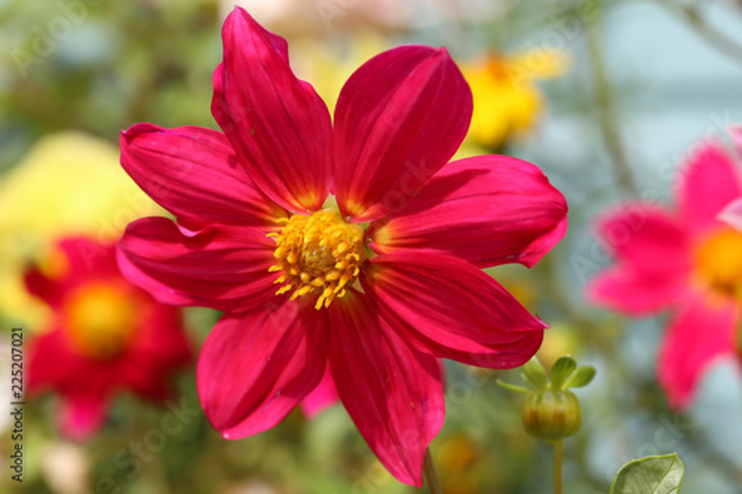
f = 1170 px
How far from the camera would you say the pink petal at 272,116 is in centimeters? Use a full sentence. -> The distance from the camera to the pink petal at 272,116 comes out to 22.2 centimeters.
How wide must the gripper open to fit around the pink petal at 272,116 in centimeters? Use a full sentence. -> In reality, the pink petal at 272,116 is 1.9 centimeters wide.
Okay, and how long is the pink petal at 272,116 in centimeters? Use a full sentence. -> The overall length of the pink petal at 272,116 works out to 4.0 centimeters.
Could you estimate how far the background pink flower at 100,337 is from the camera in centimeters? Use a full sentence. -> The background pink flower at 100,337 sits 50.5 centimeters from the camera.
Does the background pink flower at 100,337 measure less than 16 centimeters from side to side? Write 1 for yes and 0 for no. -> 1
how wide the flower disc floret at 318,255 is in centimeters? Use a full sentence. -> The width across the flower disc floret at 318,255 works out to 1.9 centimeters.
